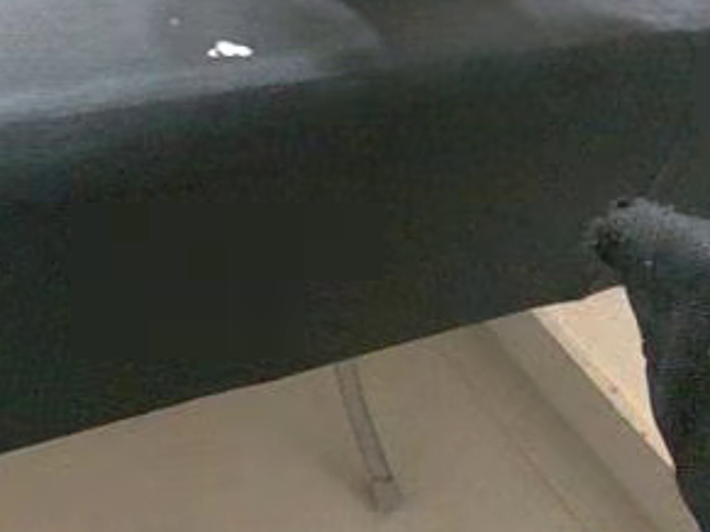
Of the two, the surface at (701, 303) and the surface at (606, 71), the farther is the surface at (606, 71).
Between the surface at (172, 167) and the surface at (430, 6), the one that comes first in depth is the surface at (172, 167).
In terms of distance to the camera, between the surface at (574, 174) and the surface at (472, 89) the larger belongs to the surface at (574, 174).
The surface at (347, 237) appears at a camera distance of 11.0 inches.
